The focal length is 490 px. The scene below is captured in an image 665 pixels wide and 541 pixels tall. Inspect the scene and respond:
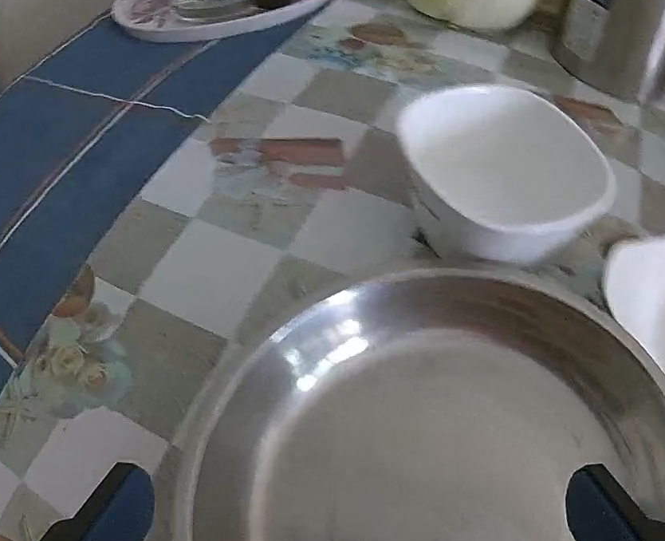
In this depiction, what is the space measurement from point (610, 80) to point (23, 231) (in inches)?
19.31

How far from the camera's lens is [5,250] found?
291 mm

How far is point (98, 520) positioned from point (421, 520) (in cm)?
15.6

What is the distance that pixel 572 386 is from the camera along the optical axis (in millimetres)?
219

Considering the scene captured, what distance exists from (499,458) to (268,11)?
16.85 inches

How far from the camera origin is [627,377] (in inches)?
7.87

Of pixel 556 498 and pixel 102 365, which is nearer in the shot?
pixel 556 498

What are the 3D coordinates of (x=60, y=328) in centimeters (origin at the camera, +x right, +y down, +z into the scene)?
(-15.9, 2.9, 25.3)

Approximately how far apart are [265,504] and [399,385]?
3.32 inches

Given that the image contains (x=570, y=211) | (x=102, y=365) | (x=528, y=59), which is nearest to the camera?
(x=570, y=211)

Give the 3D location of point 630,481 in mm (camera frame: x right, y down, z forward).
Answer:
(144, 98, 188)

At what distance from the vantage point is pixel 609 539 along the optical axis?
0.073 meters

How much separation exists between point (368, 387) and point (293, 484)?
59 mm

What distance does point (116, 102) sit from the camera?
1.229 feet

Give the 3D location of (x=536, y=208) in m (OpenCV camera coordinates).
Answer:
(0.122, -0.040, 0.278)

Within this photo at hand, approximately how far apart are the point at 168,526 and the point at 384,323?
0.463 feet

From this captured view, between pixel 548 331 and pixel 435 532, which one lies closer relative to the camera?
pixel 435 532

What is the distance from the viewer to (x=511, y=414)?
8.53 inches

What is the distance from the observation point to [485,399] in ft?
0.728

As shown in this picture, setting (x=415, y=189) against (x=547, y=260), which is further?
(x=547, y=260)

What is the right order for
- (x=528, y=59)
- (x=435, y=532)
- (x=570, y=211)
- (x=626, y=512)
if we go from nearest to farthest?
(x=626, y=512) < (x=435, y=532) < (x=570, y=211) < (x=528, y=59)

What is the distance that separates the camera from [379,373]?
9.14 inches

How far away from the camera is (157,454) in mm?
211
